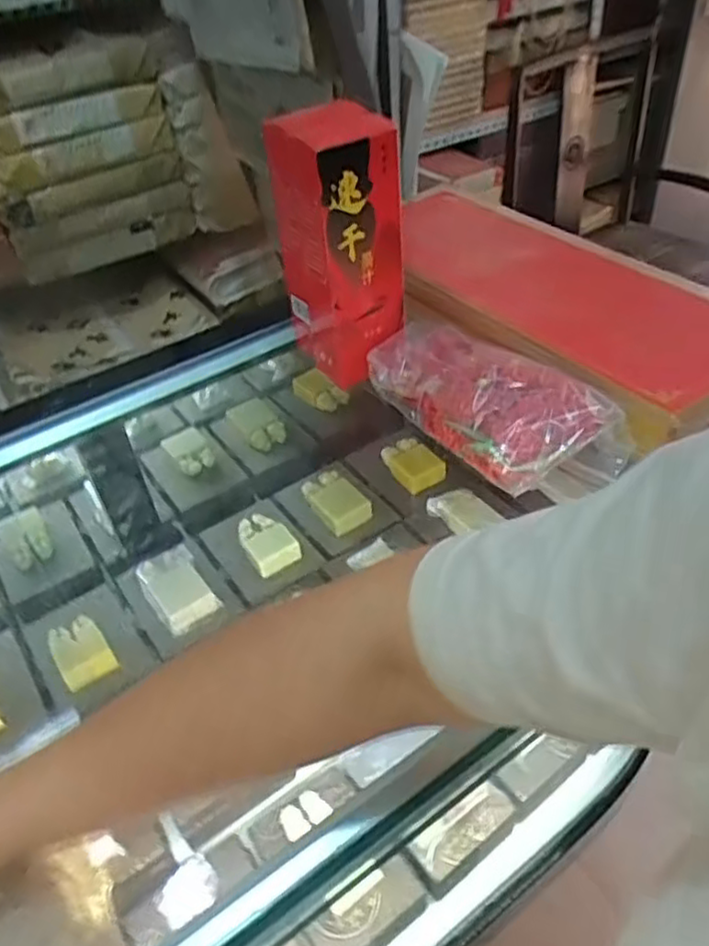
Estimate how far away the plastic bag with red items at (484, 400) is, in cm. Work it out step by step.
Endpoints: (395, 333), (613, 479)
Physical size ≈ 21.7 cm
Size in the image = √((613 − 395)² + (479 − 333)²) = 262 px
Focal length ≈ 690 px
Distance = focal length × physical size ÷ size in the image = 690 × 21.7 ÷ 262 = 57.1 cm
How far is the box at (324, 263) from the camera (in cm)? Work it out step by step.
Endpoints: (320, 104), (362, 382)
Physical size ≈ 25.0 cm
Size in the image = √((362 − 320)² + (382 − 104)²) = 281 px
Distance = focal length × physical size ÷ size in the image = 690 × 25.0 ÷ 281 = 61.4 cm
